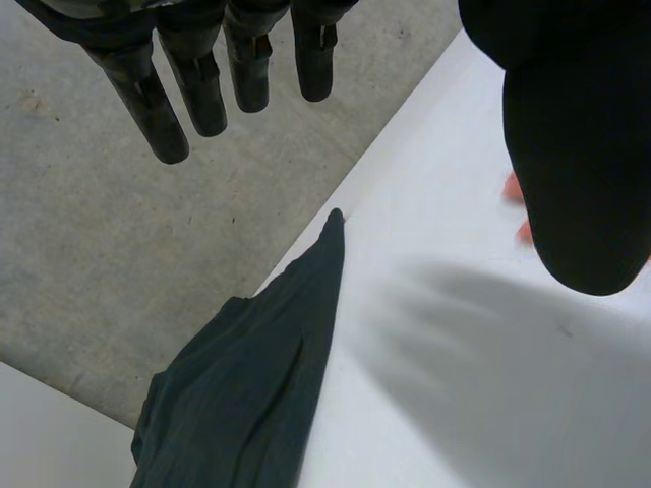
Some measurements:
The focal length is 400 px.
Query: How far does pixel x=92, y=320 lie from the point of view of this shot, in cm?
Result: 59.9 cm
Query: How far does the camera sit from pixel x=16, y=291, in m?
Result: 0.566 m
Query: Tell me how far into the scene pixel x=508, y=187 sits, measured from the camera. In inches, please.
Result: 10.4 in
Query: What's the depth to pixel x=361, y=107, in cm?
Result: 66.7 cm
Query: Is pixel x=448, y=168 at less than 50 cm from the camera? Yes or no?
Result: yes
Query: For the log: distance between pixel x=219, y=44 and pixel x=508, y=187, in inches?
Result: 20.0 in
